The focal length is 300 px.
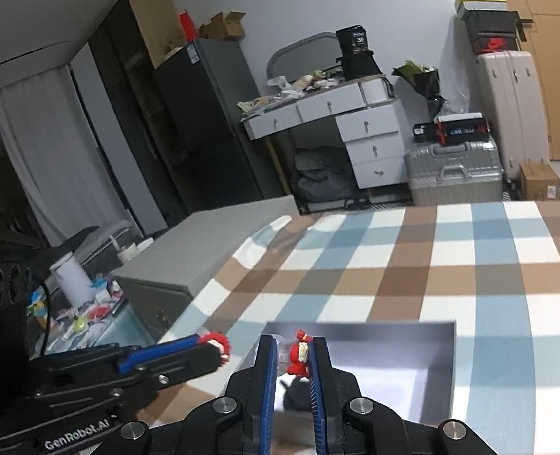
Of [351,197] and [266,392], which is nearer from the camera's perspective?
[266,392]

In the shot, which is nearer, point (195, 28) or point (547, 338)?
point (547, 338)

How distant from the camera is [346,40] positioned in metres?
1.438

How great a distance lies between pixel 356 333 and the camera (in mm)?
251

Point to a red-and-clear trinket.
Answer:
(298,353)

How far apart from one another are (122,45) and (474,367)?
3.038m

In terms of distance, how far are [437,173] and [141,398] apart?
4.797 feet

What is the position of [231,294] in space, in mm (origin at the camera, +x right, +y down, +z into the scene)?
(-84, 114, 507)

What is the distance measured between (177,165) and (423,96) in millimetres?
1986

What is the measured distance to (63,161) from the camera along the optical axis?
2.766 m

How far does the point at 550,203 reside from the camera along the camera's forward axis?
374 mm

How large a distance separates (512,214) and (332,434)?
0.504 meters

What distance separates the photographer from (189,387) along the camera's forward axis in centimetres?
33.1

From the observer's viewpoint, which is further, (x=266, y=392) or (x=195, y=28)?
(x=195, y=28)

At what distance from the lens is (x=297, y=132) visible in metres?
2.251

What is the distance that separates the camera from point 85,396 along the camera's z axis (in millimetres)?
103

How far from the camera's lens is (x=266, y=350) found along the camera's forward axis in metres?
0.102

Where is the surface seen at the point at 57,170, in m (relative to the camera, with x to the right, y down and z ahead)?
(-2.505, -0.738, 2.729)
